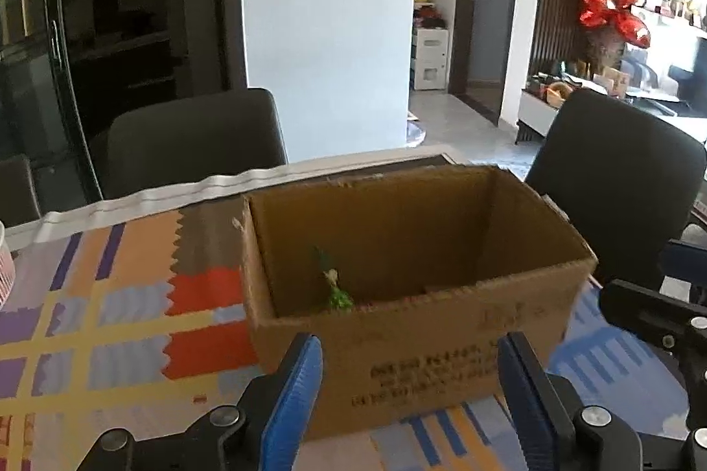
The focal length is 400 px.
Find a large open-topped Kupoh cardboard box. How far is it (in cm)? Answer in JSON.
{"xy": [448, 258], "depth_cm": 41.6}
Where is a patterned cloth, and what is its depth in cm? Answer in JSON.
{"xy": [120, 326], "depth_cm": 36.3}
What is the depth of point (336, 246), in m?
0.361
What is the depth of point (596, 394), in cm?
33.7
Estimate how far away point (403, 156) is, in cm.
72.7
